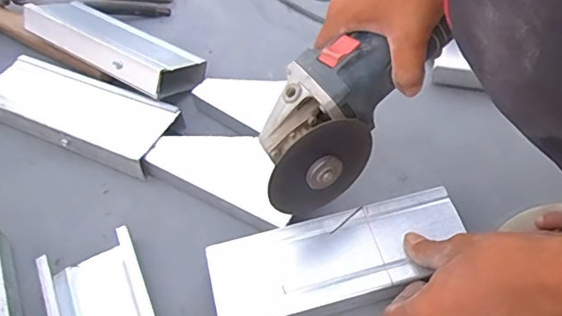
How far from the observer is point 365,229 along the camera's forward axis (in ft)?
1.494

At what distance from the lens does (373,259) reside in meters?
0.440

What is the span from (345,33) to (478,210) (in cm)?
20.5

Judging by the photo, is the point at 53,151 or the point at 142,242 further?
the point at 53,151

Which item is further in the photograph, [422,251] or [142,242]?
[142,242]

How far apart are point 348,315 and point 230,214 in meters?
0.142

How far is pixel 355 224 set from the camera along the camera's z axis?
45.8 centimetres

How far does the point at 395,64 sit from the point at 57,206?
36.3 centimetres

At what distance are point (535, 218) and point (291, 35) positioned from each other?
361mm

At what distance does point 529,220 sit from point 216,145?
301 millimetres

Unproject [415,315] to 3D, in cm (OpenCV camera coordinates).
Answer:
(9.4, 11.0, 36.6)

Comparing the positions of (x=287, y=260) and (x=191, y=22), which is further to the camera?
(x=191, y=22)

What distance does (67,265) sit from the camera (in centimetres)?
49.0

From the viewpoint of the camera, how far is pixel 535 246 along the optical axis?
326 millimetres

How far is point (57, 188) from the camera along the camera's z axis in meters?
0.552

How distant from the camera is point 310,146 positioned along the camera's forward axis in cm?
37.2

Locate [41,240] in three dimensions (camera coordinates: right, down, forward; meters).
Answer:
(-0.224, 0.077, 0.504)

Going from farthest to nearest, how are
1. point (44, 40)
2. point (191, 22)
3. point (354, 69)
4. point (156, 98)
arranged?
point (191, 22)
point (44, 40)
point (156, 98)
point (354, 69)

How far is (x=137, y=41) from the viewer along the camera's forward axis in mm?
603

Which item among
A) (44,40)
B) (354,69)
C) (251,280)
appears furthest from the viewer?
(44,40)

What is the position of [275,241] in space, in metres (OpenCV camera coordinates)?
(-0.004, 0.071, 0.451)

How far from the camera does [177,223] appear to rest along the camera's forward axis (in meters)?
0.508
